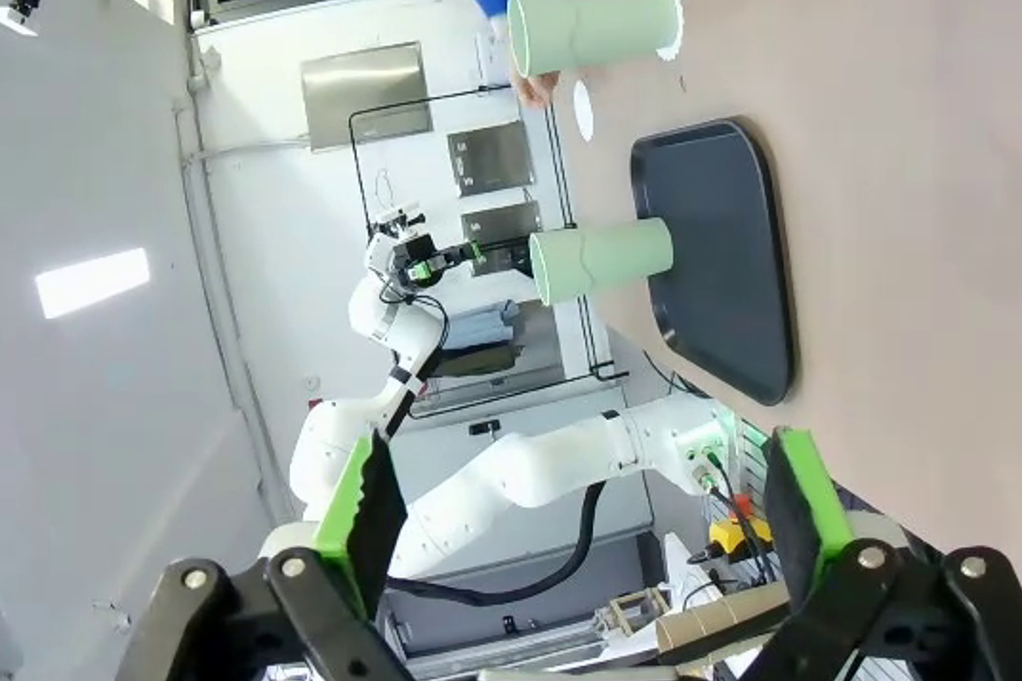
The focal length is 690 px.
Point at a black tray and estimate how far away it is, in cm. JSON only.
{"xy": [702, 176], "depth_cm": 67.6}
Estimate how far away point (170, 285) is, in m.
3.330
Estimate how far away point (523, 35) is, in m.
0.659
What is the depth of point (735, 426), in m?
1.062
